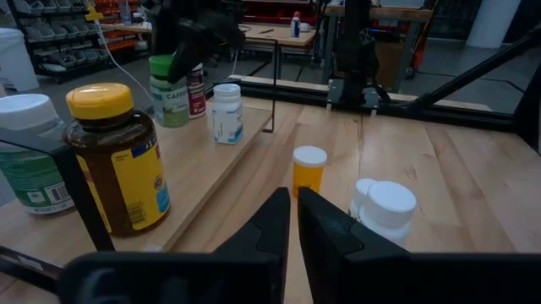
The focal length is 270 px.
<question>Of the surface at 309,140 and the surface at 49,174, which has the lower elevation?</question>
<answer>the surface at 309,140</answer>
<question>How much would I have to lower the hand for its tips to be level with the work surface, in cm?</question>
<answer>about 18.7 centimeters</answer>
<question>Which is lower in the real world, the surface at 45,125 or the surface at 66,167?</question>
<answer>the surface at 45,125</answer>
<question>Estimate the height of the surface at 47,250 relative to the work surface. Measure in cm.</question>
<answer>about 4.7 centimeters</answer>
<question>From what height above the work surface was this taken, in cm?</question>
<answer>about 26.0 centimeters</answer>
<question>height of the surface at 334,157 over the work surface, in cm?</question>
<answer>about 0.0 centimeters</answer>
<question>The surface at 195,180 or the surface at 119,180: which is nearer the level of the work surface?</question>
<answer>the surface at 195,180</answer>
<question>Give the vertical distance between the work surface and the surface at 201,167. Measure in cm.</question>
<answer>about 4.6 centimeters</answer>
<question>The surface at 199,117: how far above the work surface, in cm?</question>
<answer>about 4.7 centimeters</answer>
